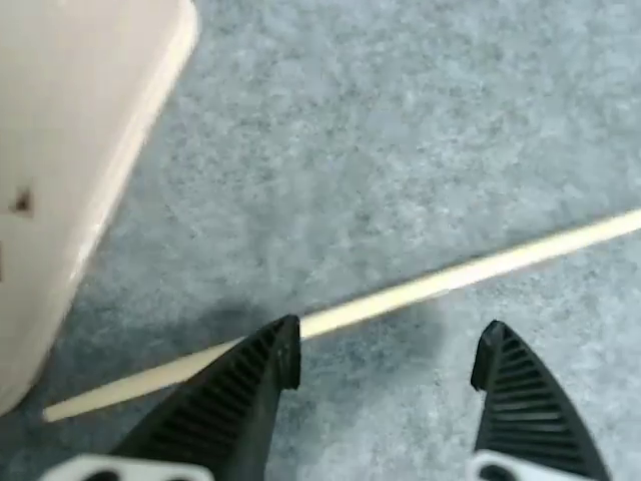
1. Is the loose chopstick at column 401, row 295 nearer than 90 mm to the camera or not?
No.
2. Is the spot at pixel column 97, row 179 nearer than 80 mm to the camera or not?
No.
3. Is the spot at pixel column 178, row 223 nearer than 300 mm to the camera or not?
Yes.
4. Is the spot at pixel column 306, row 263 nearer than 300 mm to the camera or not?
Yes.
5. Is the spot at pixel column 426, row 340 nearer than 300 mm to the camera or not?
Yes.
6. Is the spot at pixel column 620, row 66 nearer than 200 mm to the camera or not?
Yes.
